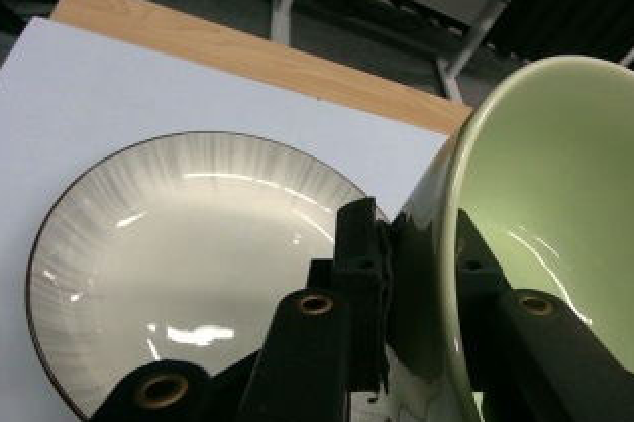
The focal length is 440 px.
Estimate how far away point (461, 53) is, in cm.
175.2
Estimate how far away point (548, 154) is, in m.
0.169
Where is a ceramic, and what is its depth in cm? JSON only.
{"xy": [186, 231], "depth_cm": 23.2}
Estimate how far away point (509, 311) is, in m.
0.069
